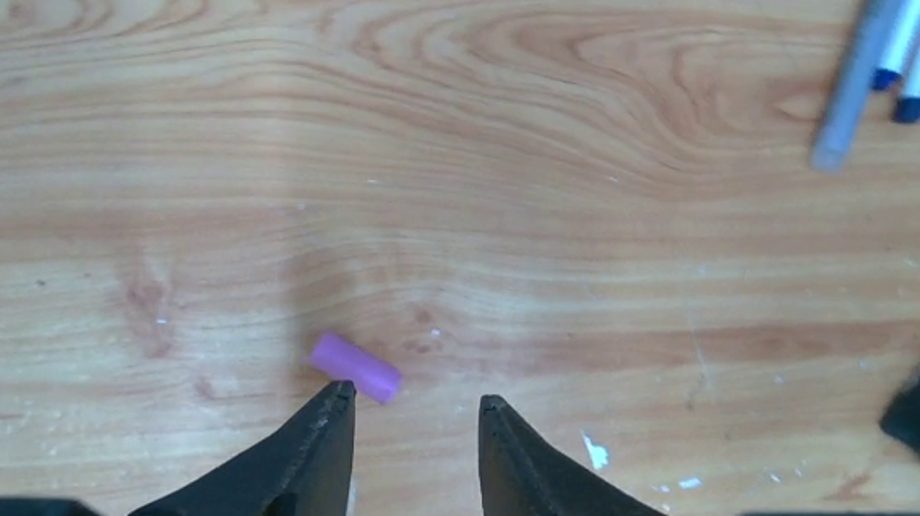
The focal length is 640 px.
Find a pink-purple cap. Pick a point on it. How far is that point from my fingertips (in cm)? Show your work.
Where the fingertips would meet: at (414, 404), depth: about 14.9 cm
Pink-purple cap: at (339, 359), depth: about 21.6 cm
Ahead = object depth - fingertip depth = 21.6 - 14.9 = 6.7 cm
Right of the fingertips: about -2.6 cm
Down from the fingertips: about -0.7 cm
Distance = sqrt(ahead^2 + right^2 + down^2) = sqrt(6.7^2 + (-2.6)^2 + (-0.7)^2) = 7.2 cm
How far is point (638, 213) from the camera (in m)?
0.234
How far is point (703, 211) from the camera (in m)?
0.238
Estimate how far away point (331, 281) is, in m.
0.217
